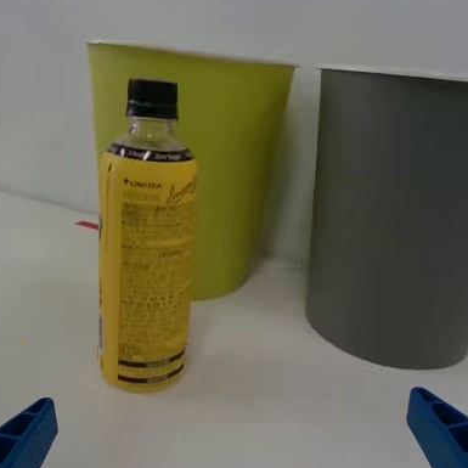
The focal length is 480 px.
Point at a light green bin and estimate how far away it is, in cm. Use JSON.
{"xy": [234, 123], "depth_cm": 40.6}
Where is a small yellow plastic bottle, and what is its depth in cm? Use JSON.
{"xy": [146, 190], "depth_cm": 27.7}
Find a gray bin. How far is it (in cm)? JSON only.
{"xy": [416, 212], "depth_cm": 34.2}
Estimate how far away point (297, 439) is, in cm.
31.1
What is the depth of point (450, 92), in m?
0.30
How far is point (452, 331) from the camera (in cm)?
39.0
